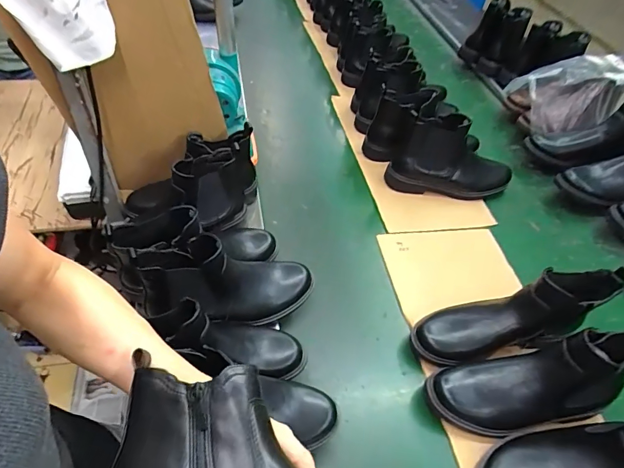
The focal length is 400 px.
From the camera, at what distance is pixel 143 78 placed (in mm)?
638

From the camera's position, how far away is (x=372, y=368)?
695mm

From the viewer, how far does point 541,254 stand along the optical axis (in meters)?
0.93

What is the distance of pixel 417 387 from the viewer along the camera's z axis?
65.2cm

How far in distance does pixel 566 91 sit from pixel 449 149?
0.44 m

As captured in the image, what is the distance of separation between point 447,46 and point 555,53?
0.55m

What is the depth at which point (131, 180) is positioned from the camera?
761 mm

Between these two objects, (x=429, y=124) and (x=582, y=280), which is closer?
(x=582, y=280)

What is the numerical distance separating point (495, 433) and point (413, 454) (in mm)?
119

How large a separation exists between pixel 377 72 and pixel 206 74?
52.8 cm

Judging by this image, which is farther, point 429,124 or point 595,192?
point 595,192

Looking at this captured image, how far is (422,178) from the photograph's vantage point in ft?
3.06

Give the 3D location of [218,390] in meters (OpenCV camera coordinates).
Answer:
(-0.076, 0.126, 0.320)

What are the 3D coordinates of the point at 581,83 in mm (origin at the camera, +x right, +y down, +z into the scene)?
(652, -368, 1052)

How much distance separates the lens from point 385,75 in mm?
1003

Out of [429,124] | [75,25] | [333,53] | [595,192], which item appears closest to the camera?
[75,25]

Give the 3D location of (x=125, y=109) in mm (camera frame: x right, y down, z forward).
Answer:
(-316, -210, 654)

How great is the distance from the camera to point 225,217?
72.2 cm

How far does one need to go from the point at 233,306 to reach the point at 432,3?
1673 mm

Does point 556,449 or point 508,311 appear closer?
point 556,449

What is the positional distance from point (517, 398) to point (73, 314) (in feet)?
1.91

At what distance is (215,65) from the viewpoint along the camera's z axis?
769 millimetres

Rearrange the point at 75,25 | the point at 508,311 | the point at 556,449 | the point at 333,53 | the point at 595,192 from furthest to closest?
the point at 333,53
the point at 595,192
the point at 508,311
the point at 556,449
the point at 75,25
